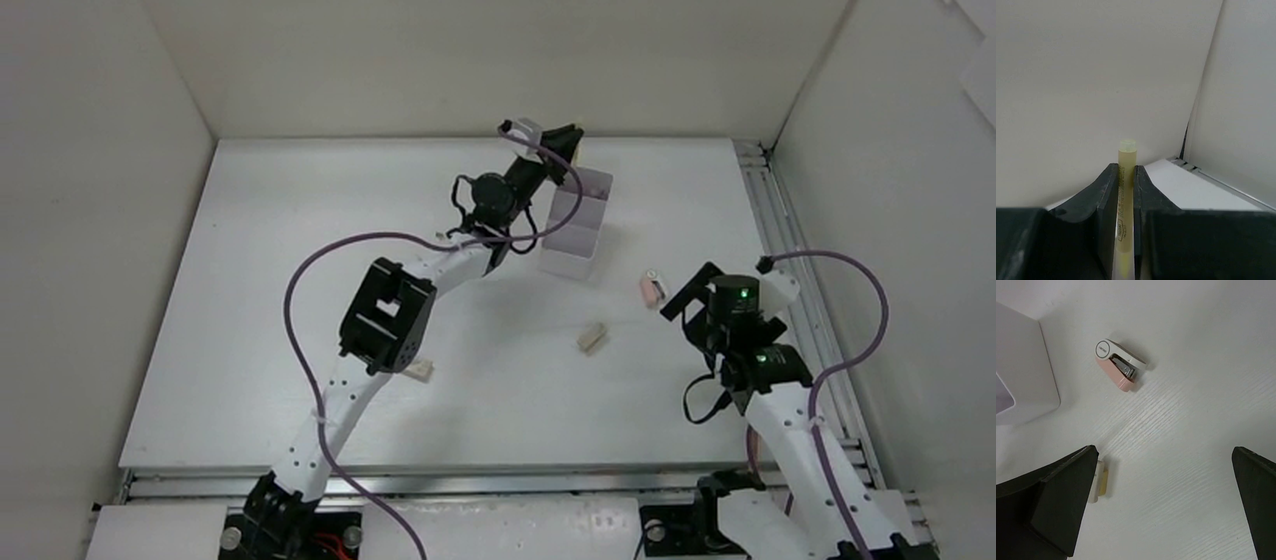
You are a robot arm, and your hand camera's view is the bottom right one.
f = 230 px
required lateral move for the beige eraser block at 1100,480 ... left
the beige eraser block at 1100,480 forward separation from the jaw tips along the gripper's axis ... 0.050 m
